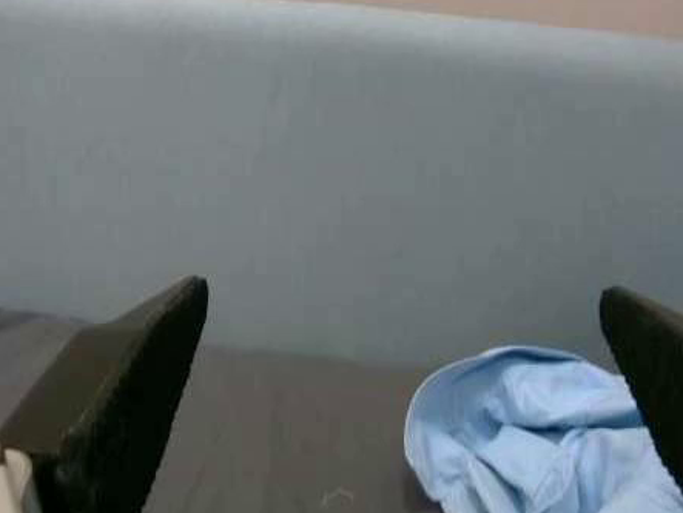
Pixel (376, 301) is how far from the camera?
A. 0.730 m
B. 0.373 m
A.
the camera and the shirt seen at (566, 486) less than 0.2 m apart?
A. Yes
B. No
B.
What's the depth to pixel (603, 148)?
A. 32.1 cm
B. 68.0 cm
B.
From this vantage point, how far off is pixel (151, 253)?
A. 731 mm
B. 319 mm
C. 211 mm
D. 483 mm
A.
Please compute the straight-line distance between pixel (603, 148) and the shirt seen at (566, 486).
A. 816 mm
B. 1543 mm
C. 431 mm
C.
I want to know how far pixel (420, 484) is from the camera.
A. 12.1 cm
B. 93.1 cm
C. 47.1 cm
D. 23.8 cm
C.
